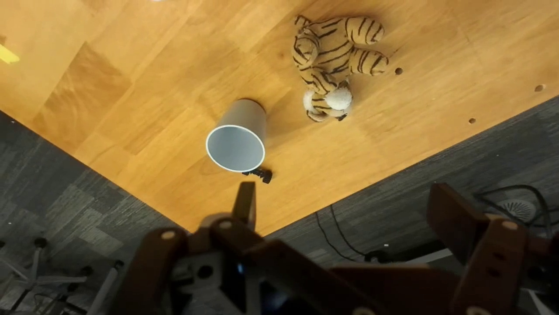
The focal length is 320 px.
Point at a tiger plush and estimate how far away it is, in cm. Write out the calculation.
Pixel: (329, 58)
Edge pixels: (338, 120), (340, 18)
Span in pixels = √((340 − 338)² + (120 − 18)²) = 102 px
True span ≈ 11.6 cm
Distance = focal length × true span ÷ span in pixels = 320 × 11.6 ÷ 102 = 36.4 cm
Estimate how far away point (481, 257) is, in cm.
9.1
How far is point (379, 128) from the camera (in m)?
0.467
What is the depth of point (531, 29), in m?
0.358
